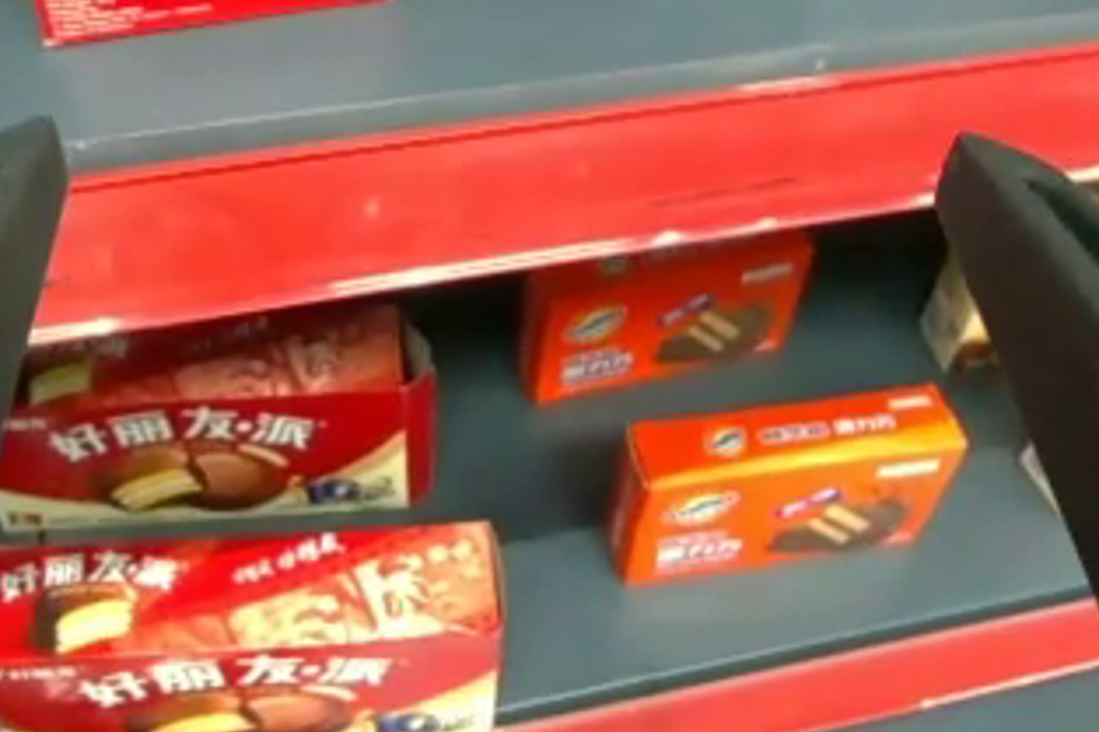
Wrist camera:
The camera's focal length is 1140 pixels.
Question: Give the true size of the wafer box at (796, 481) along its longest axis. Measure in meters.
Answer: Approx. 0.176 meters.

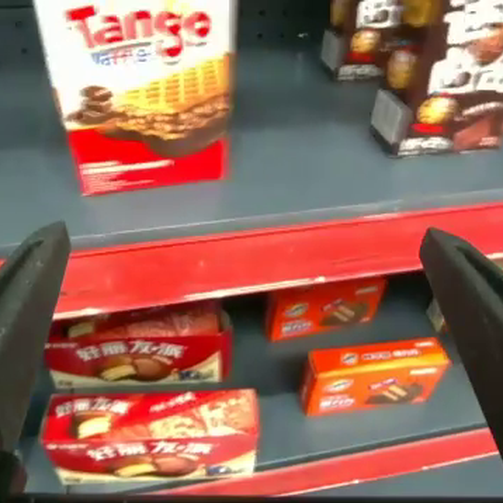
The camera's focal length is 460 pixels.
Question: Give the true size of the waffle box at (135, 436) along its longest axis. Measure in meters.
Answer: Approx. 0.229 meters.

